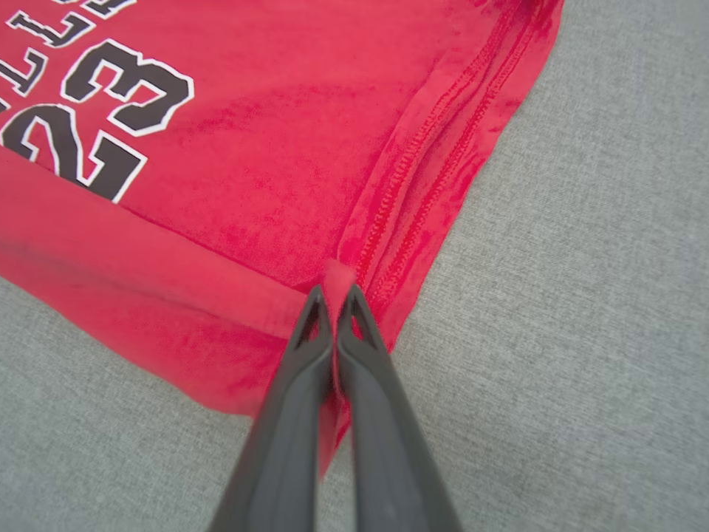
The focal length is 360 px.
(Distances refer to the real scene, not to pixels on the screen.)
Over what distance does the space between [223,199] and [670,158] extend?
0.679 ft

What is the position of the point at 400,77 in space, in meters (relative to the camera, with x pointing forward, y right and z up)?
(0.179, 0.023, 0.092)

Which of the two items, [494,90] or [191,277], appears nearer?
[191,277]

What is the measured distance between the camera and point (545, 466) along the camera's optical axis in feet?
0.46

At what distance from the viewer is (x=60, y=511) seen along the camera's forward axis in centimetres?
14.0

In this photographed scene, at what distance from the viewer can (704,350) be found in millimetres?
152

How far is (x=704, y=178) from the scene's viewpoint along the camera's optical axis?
0.571 feet

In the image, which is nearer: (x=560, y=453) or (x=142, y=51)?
(x=560, y=453)

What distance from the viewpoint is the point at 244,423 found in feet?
0.47

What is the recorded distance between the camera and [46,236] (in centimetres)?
14.6

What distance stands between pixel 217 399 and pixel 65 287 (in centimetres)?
8.7

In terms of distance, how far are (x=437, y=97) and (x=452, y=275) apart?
0.266 ft

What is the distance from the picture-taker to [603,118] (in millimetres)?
181

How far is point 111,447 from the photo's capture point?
0.14 meters

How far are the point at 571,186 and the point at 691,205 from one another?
0.176 ft

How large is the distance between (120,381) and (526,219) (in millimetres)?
190

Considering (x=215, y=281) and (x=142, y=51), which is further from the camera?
(x=142, y=51)

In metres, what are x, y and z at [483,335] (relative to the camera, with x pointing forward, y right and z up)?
(0.152, 0.052, -0.028)

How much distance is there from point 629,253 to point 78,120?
0.27 meters

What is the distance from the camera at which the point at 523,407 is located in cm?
14.5

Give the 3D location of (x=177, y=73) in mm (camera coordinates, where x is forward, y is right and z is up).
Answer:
(177, -90, 99)
